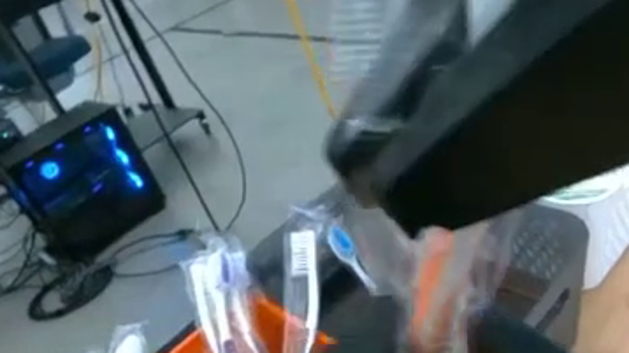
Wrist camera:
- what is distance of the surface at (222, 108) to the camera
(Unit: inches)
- 131.9 in
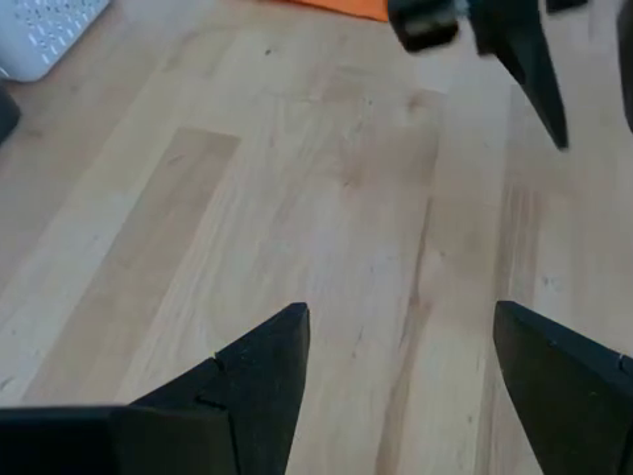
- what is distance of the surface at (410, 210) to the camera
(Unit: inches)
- 10.7 in
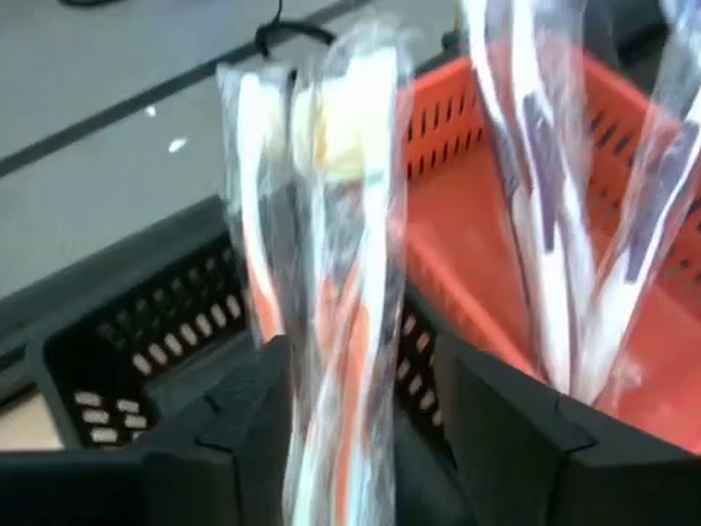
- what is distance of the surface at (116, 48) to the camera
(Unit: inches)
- 59.8 in
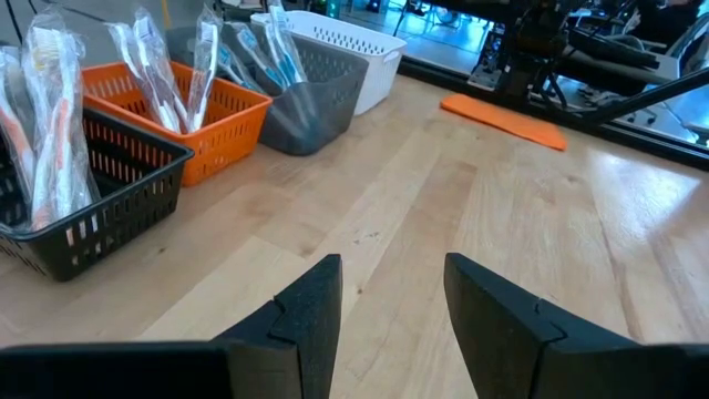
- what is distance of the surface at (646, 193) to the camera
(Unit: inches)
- 18.3 in
